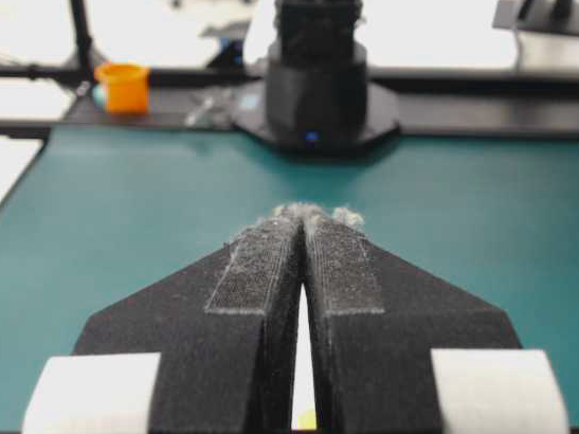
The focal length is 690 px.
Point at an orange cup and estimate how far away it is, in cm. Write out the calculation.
Pixel: (125, 79)
Endpoints: (104, 88), (147, 89)
Apparent size = sqrt((147 - 104)^2 + (89 - 88)^2) = 43 px
Physical size: about 5.4 cm
Depth = focal length * physical size / apparent size = 690 * 5.4 / 43 = 86.7 cm
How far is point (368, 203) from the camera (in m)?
0.725
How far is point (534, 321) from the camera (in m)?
0.568
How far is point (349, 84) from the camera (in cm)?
79.5
